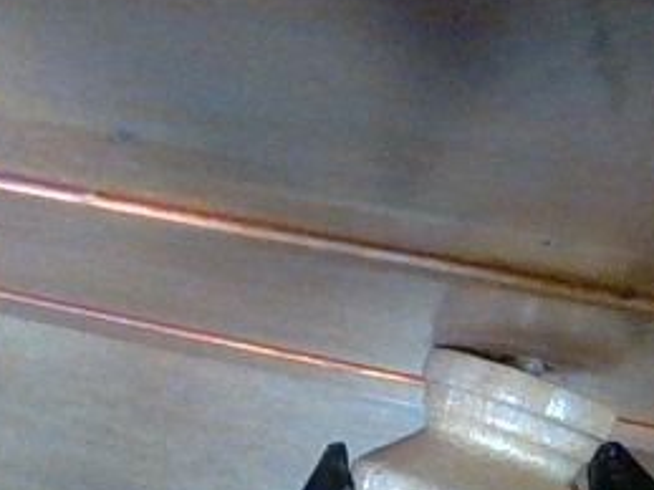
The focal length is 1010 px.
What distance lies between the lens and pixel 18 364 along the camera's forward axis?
0.451 metres

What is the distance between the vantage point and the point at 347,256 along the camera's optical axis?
78 millimetres

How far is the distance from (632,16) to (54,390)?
1.400 ft

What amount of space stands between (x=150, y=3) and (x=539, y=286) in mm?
38

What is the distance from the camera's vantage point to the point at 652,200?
0.065m

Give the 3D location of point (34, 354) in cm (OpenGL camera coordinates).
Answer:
(-13.0, -4.9, -45.1)

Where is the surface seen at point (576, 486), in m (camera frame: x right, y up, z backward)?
(0.022, -0.021, -0.086)

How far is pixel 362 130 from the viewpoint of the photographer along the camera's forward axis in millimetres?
64

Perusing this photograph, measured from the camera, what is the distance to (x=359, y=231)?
7.3 cm

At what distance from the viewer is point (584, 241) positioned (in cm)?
6.9

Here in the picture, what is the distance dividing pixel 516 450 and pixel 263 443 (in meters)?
0.347

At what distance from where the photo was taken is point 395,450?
88 millimetres

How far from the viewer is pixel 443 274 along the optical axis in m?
0.078

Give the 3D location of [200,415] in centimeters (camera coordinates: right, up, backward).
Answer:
(-5.4, -7.3, -43.3)

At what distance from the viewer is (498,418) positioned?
87 mm

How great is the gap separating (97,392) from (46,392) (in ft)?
0.076
